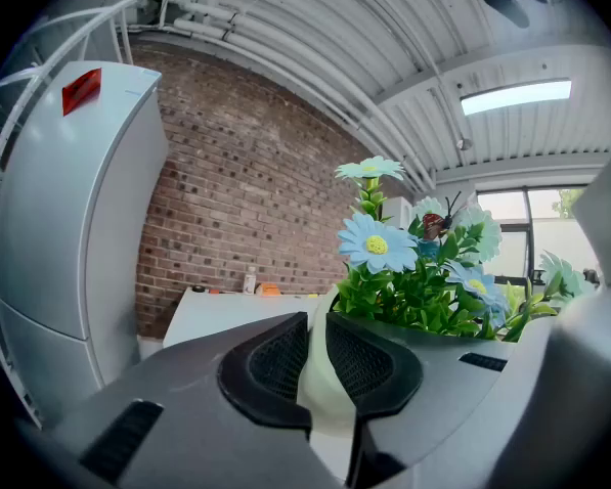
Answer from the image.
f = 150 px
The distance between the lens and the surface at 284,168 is 1.12 meters.
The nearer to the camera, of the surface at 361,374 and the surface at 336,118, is the surface at 361,374.
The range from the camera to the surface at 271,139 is 1.04 meters.
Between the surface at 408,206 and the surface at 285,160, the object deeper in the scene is the surface at 408,206.
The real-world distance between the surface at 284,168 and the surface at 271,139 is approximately 0.25 meters.
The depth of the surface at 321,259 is 1.36 meters.
